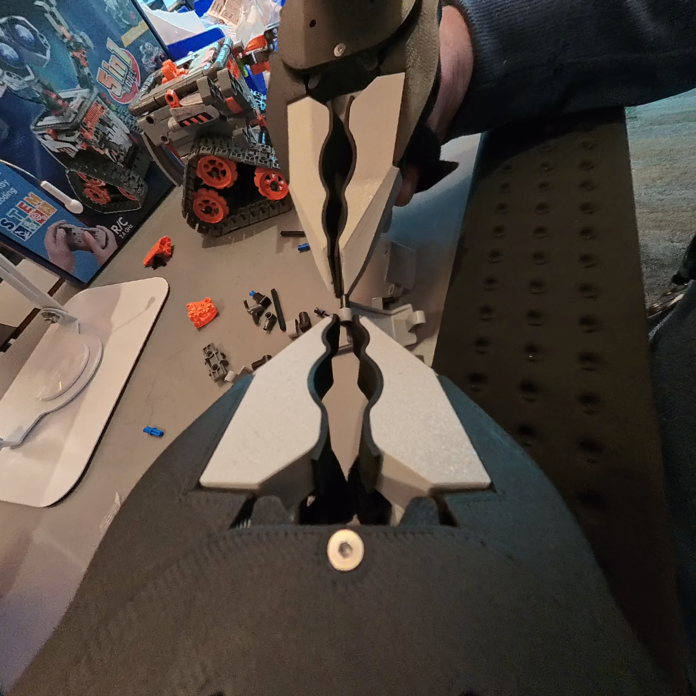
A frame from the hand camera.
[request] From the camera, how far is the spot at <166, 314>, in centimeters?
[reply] 29.4 cm
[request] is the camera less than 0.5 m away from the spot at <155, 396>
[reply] yes
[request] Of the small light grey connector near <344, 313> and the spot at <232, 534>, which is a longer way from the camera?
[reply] the small light grey connector near <344, 313>
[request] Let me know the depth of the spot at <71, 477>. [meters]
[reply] 0.228 m
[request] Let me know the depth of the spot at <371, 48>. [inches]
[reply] 5.2 in
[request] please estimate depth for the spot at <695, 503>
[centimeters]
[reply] 11.2 cm
